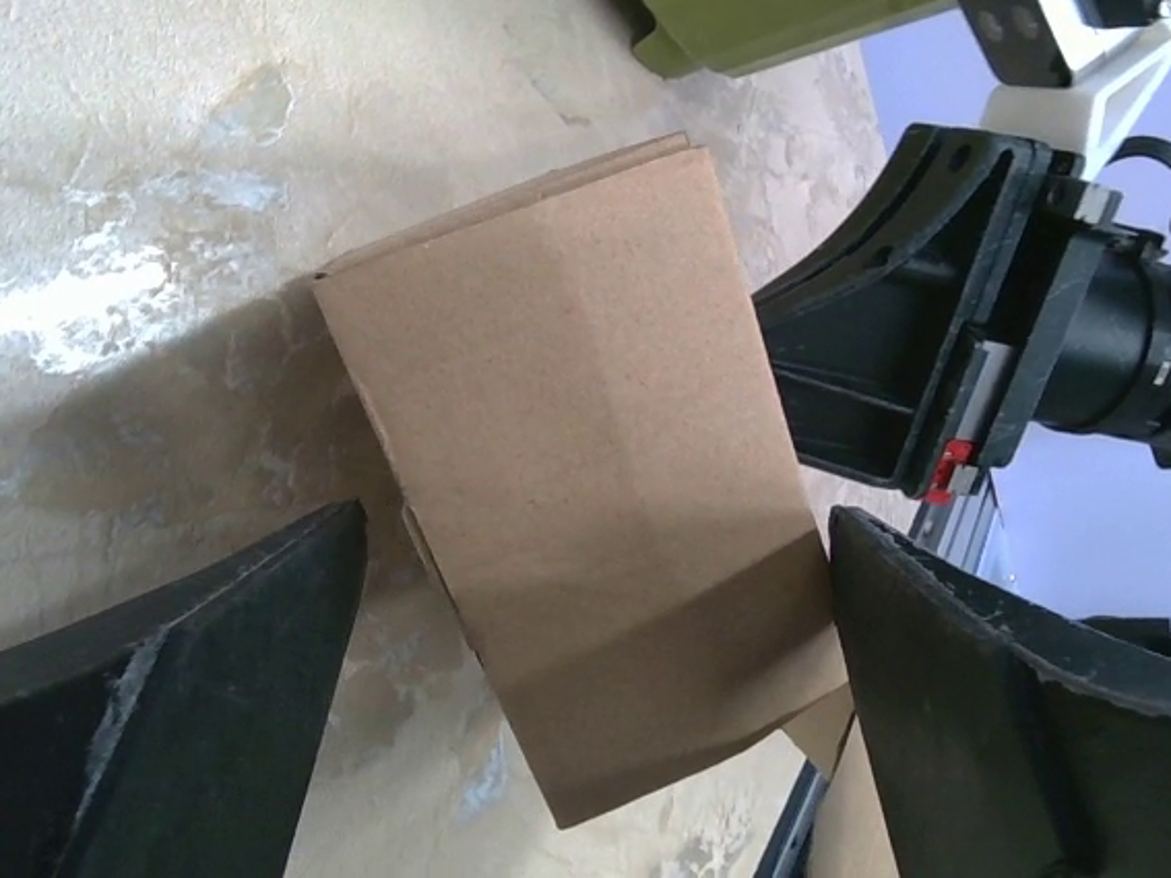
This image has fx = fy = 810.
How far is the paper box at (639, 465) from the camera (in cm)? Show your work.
Physical size ≈ 6.1 cm
Endpoints: (426, 553), (780, 409)
Size in pixels = √((780 - 426)² + (553 - 409)²) = 382 px
Depth = focal length · physical size / size in pixels = 810 · 6.1 / 382 = 12.9 cm
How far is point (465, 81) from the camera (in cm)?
25.5
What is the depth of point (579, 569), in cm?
13.0
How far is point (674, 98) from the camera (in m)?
0.37
